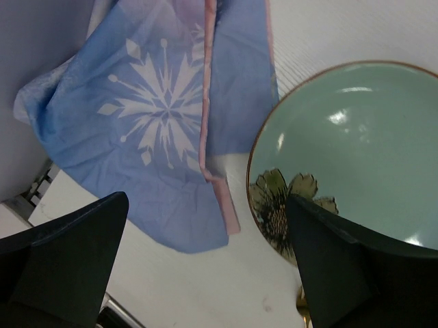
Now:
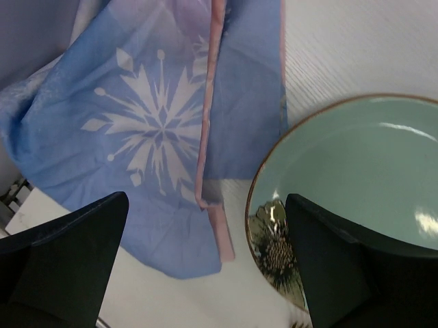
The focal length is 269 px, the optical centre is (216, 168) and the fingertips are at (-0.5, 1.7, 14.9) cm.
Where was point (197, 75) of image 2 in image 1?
[196, 59]
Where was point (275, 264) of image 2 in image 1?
[277, 230]
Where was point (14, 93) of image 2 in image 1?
[40, 83]
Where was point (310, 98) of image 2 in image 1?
[297, 74]
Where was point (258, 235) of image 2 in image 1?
[259, 202]
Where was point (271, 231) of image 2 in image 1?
[271, 199]
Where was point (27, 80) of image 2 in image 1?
[51, 72]
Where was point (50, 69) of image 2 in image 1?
[71, 60]
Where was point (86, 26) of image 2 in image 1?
[100, 22]
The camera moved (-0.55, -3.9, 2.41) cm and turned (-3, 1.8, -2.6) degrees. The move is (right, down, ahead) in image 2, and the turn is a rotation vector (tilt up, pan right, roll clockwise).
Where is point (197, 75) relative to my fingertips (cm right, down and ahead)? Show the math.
Same point in image 1: (196, 59)
Lens distortion: small
With the camera's turn undone = (196, 59) rotated by (3, -1.8, 2.6) degrees = (192, 41)
Parallax in y = 41 − 75 = -34 px
Pixels from centre = 41 − 168 = -127 px
Depth = (focal length × move down − pixels from centre × move ahead) / parallax = (269 × (-3.9) − (-127) × 2.41) / (-34) = (-1049.1 − (-306.07)) / (-34) = -743.03 / (-34) = 21.9 cm
Right of the camera = (x − centre x) × depth / focal length = (197 − 216) × 21.9 / 269 = -1.5 cm
Down from the camera = (y − centre y) × depth / focal length = (75 − 168) × 21.9 / 269 = -7.6 cm
From the fingertips = (right, down, depth) − fingertips = (-1.5, -7.6, 21.9) − (-0.5, 1.7, 14.9) = (-1.0, -9.3, 7.0) cm
Between the fingers? no
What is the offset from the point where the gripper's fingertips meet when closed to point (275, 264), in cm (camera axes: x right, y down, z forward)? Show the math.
Same point in image 1: (277, 230)
Lens distortion: small
With the camera's turn undone = (277, 230) rotated by (3, -1.8, 2.6) degrees = (265, 217)
Parallax in y = 217 − 264 = -47 px
Pixels from centre = 217 − 168 = 49 px
Depth = (focal length × move down − pixels from centre × move ahead) / parallax = (269 × (-3.9) − 49 × 2.41) / (-47) = (-1049.1 − 118.09) / (-47) = -1167.19 / (-47) = 24.8 cm
Right of the camera = (x − centre x) × depth / focal length = (275 − 216) × 24.8 / 269 = 5.4 cm
Down from the camera = (y − centre y) × depth / focal length = (264 − 168) × 24.8 / 269 = 8.9 cm
From the fingertips = (right, down, depth) − fingertips = (5.4, 8.9, 24.8) − (-0.5, 1.7, 14.9) = (5.9, 7.2, 9.9) cm
Between the fingers? no
